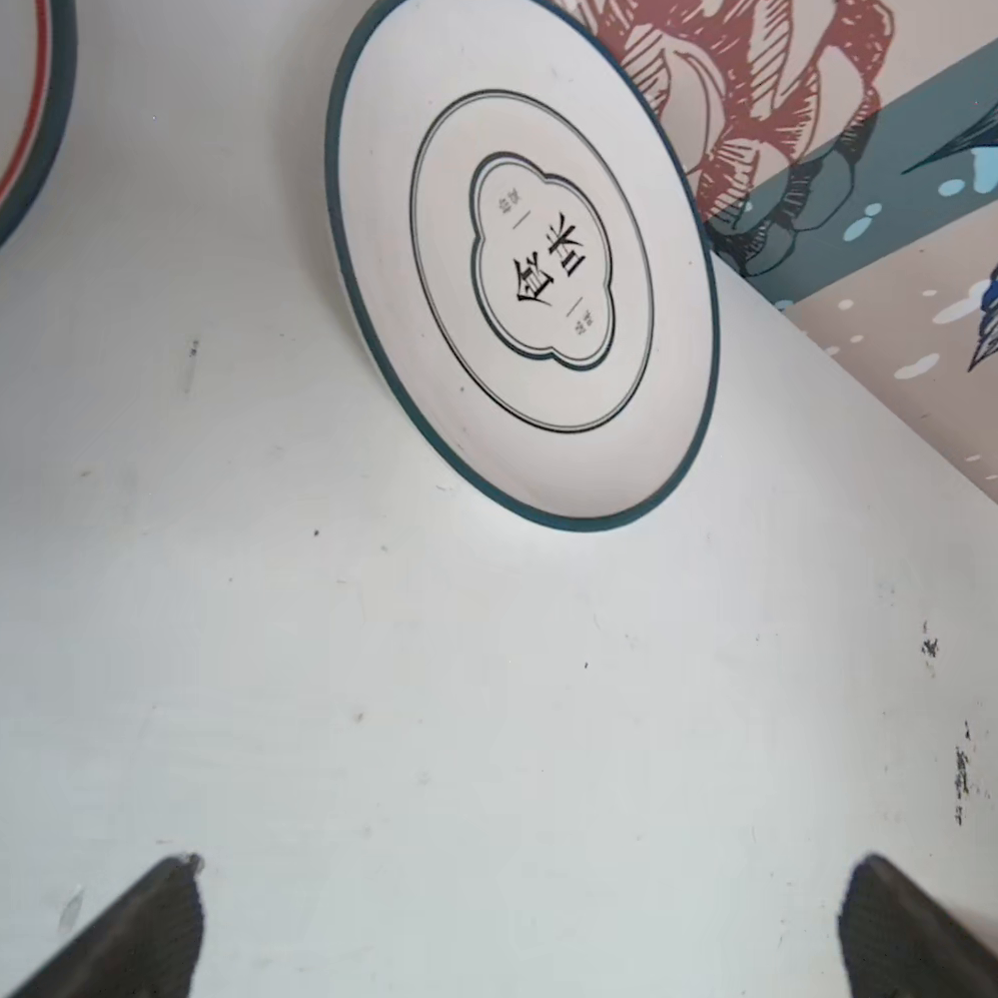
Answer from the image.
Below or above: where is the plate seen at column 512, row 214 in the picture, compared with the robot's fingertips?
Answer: Above.
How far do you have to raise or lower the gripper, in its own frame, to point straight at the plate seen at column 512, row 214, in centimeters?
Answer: 6.5 centimeters up.
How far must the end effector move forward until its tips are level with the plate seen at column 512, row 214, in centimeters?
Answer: 20.3 centimeters.
